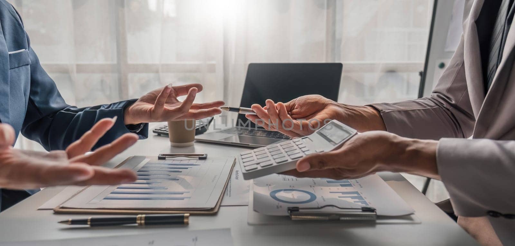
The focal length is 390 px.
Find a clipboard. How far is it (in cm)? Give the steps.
Pixel: (146, 211)
Endpoints: (53, 209), (223, 194)
Size in the image = sqrt((223 - 53)^2 + (209 - 194)^2) = 171 px
Real size ≈ 19.2 cm
Distance from the camera = focal length * real size / size in the image = 390 * 19.2 / 171 = 43.8 cm
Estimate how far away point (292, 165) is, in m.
0.44
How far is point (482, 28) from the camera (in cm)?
66.9
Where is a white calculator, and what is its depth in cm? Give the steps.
Pixel: (292, 150)
Endpoints: (242, 169), (353, 129)
Size in the image = sqrt((353 - 242)^2 + (169 - 129)^2) = 118 px
Real size ≈ 14.6 cm
Distance from the camera = focal length * real size / size in the image = 390 * 14.6 / 118 = 48.3 cm
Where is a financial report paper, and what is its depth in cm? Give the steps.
Pixel: (161, 186)
Endpoints: (60, 205), (229, 173)
Size in the image = sqrt((229 - 60)^2 + (205 - 173)^2) = 172 px
Real size ≈ 22.0 cm
Distance from the camera = focal length * real size / size in the image = 390 * 22.0 / 172 = 49.9 cm
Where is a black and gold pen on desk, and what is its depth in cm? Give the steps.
Pixel: (132, 221)
Endpoints: (59, 222), (188, 218)
Size in the image = sqrt((188 - 59)^2 + (222 - 218)^2) = 129 px
Real size ≈ 13.7 cm
Distance from the camera = focal length * real size / size in the image = 390 * 13.7 / 129 = 41.4 cm
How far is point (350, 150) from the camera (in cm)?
44.9
